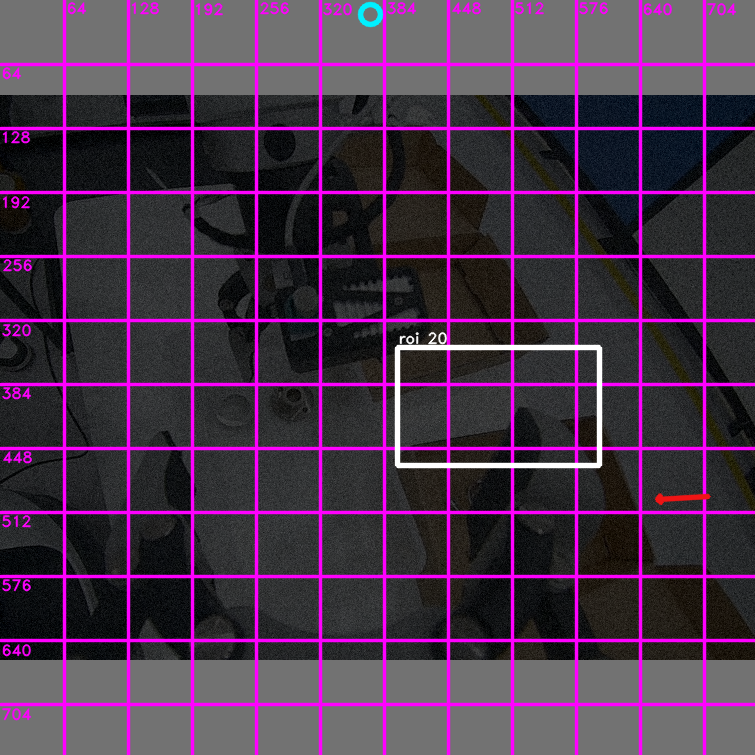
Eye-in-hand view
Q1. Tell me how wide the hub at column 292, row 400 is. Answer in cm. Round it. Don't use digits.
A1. Five centimetres

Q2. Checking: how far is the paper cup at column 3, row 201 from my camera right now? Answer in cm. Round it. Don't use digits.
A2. Fifty-seven centimetres

